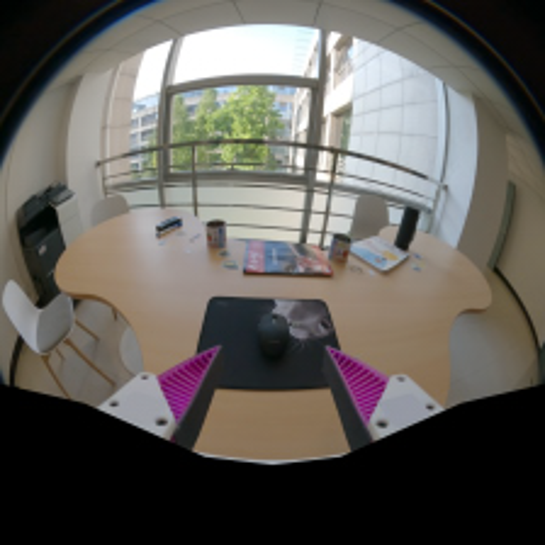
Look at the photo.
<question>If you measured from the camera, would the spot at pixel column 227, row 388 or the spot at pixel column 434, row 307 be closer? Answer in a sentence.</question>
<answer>The spot at pixel column 227, row 388 and the spot at pixel column 434, row 307 differ in depth, and the closer of them is the spot at pixel column 227, row 388.</answer>
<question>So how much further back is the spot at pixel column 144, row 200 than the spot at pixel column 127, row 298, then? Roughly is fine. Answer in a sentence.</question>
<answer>Seen from the camera, the spot at pixel column 144, row 200 lies further off than the spot at pixel column 127, row 298 by about 152 cm.</answer>
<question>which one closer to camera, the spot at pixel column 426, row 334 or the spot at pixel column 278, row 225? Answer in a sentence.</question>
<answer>Out of the spot at pixel column 426, row 334 and the spot at pixel column 278, row 225, closest to the camera is the spot at pixel column 426, row 334.</answer>
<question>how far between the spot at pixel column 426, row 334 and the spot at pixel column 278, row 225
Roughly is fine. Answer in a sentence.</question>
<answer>The segment joining the spot at pixel column 426, row 334 and the spot at pixel column 278, row 225 has a length of 184 cm.</answer>
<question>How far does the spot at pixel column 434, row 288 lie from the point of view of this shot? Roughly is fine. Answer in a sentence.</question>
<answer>From the lens, the spot at pixel column 434, row 288 is about 63 cm away.</answer>
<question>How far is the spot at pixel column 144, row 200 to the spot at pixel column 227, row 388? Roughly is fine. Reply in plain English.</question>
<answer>Straight-line distance, the spot at pixel column 144, row 200 to the spot at pixel column 227, row 388: 240 cm.</answer>
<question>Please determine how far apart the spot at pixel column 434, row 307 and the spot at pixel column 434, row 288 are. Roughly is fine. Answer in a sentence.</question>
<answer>Measured point to point, the spot at pixel column 434, row 307 and the spot at pixel column 434, row 288 are 13 cm apart.</answer>
